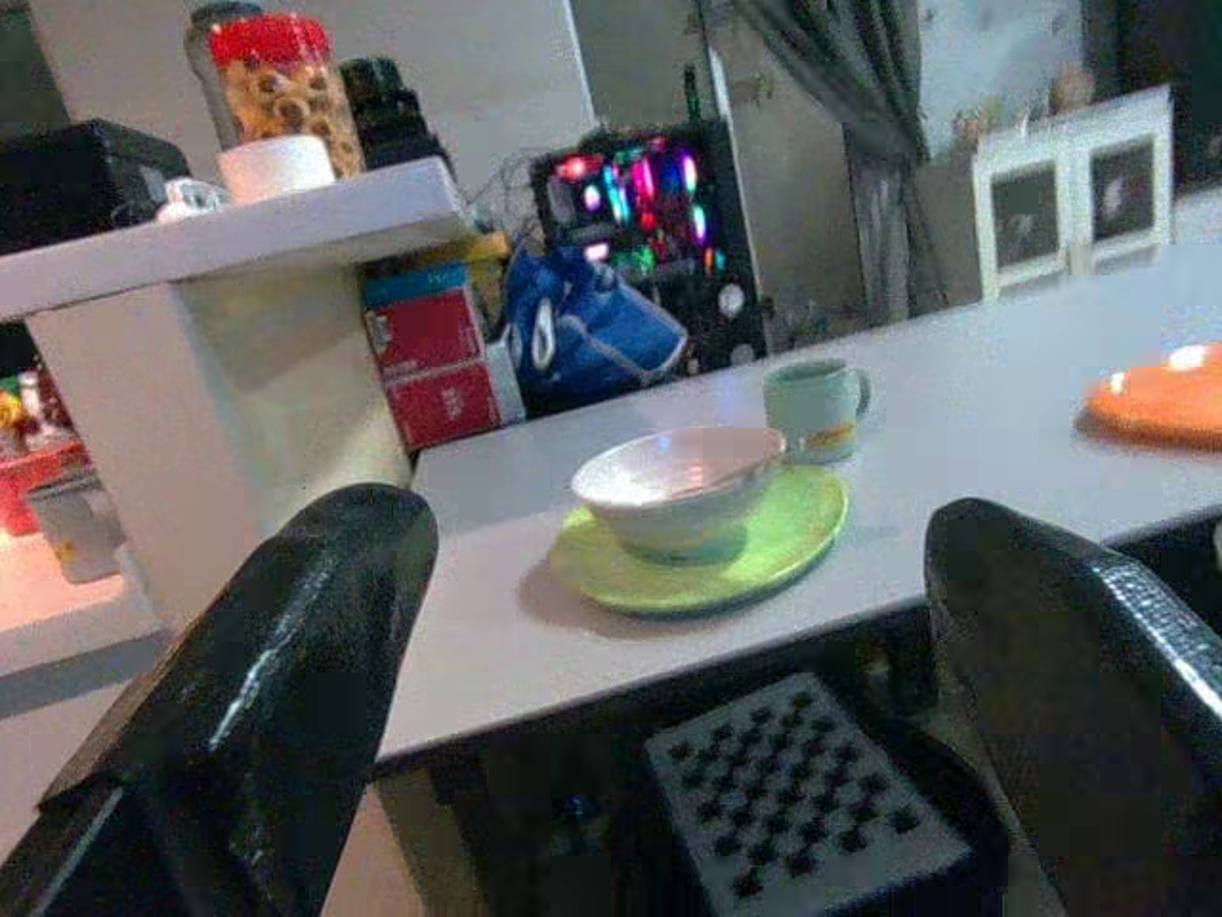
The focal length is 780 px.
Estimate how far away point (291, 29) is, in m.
0.625
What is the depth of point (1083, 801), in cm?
7.1
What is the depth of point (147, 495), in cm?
53.0
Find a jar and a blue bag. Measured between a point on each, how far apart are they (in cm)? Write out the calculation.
Jar: pixel (289, 86), depth ≈ 62.7 cm
Blue bag: pixel (583, 337), depth ≈ 115.9 cm
Difference in the image plane ≈ 24.6 cm
Depth difference = 115.9 - 62.7 = 53.2 cm
Total distance = √(difference in the image plane² + depth difference²) = √(24.6² + 53.2²) = 58.6 cm
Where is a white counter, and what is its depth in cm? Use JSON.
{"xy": [231, 230], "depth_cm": 50.6}
